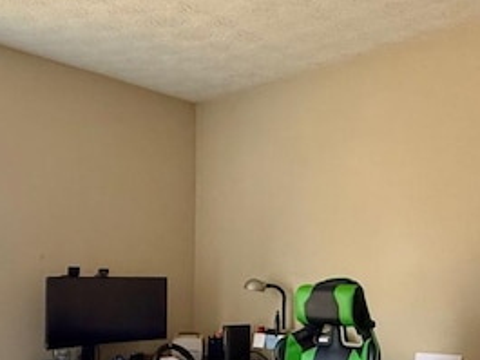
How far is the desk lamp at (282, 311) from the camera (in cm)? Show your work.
Endpoints: (249, 278), (287, 330)
True size ≈ 38.7 cm
Size in pixels = sqrt((287 - 249)^2 + (330 - 278)^2) = 64 px
Focal length ≈ 630 px
Depth = focal length * true size / size in pixels = 630 * 38.7 / 64 = 381.0 cm
